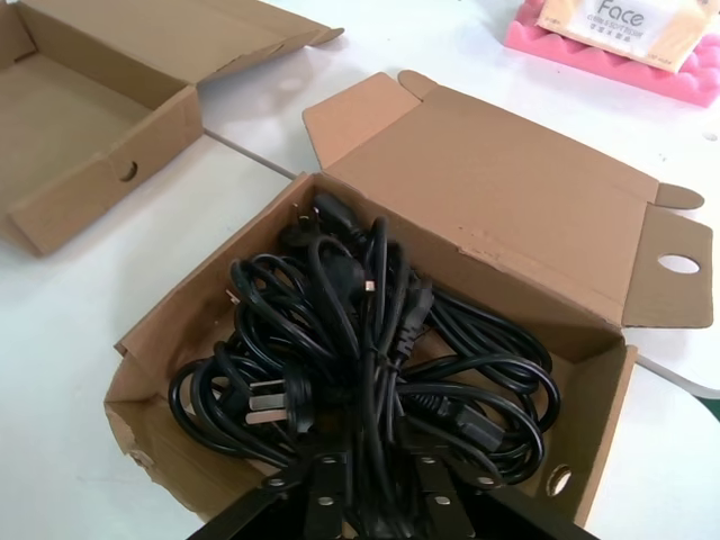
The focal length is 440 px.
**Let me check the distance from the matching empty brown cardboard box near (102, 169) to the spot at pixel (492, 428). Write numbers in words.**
thirty-three centimetres

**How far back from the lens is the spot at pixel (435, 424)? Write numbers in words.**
twenty-five centimetres

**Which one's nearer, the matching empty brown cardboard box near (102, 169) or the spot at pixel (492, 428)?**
the spot at pixel (492, 428)

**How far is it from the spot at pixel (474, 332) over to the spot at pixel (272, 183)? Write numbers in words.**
twenty-two centimetres

